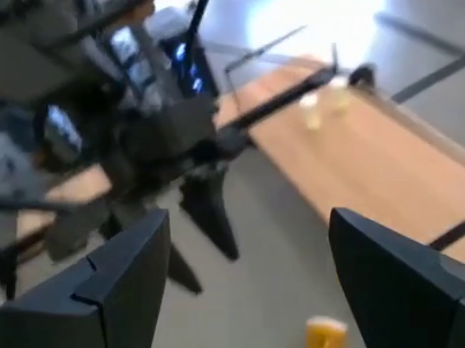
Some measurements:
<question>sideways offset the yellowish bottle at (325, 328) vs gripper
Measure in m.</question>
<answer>0.107 right</answer>
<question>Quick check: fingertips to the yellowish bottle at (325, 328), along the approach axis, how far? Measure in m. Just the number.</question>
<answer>0.245</answer>
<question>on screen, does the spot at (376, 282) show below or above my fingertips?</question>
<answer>below</answer>
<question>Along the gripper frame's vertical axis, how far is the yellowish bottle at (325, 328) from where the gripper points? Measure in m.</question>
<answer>0.274 down</answer>
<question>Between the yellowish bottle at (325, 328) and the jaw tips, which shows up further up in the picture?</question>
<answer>the jaw tips</answer>
